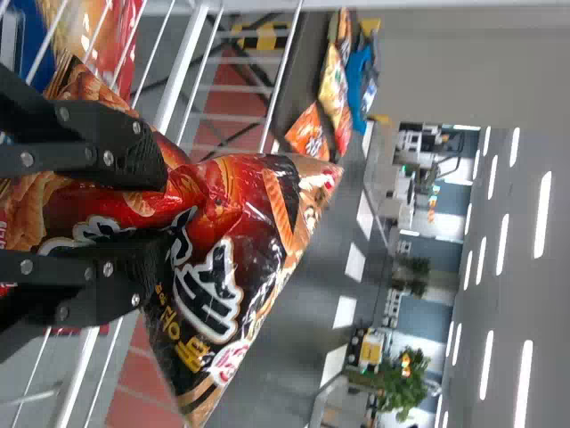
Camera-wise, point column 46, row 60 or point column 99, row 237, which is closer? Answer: point column 99, row 237
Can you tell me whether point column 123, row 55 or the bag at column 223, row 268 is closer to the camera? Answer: bag at column 223, row 268
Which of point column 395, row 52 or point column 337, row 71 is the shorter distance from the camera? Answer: point column 337, row 71
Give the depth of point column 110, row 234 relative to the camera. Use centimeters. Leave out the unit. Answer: 16.2
